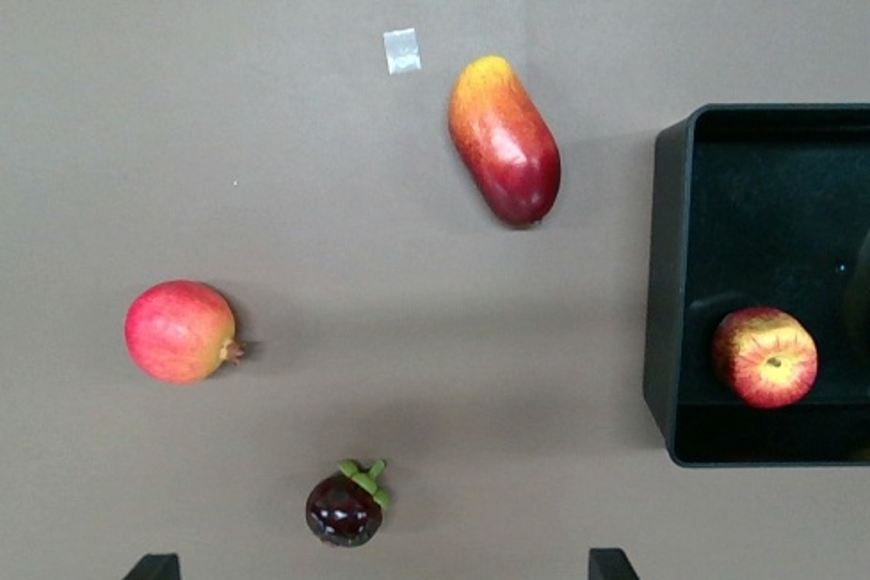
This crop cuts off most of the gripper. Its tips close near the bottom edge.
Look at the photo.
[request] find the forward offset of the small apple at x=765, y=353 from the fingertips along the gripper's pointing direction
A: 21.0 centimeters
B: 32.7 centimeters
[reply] B
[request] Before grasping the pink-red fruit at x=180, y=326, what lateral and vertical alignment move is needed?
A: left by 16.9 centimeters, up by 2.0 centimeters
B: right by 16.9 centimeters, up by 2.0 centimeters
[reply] A
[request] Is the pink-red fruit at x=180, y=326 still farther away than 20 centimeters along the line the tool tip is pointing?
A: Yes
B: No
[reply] A
